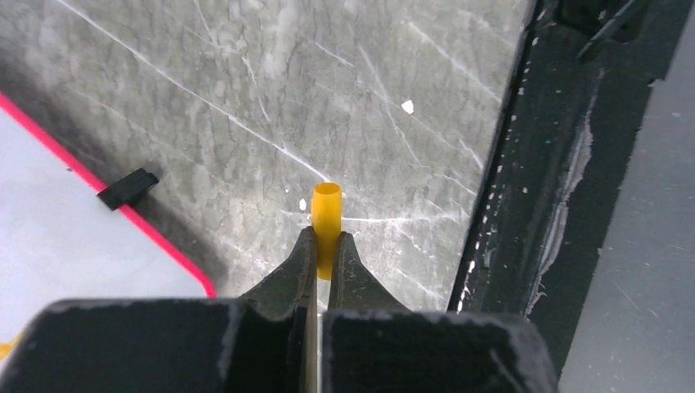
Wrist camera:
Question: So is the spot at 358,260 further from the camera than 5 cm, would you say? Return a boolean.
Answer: true

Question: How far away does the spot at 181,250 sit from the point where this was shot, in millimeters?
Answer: 254 mm

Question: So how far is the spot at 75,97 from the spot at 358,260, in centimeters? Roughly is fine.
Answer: 23 cm

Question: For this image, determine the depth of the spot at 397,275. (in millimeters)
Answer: 284 mm

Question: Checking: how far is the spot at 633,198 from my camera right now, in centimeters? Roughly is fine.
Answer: 30 cm

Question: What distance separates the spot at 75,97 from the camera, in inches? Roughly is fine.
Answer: 9 in

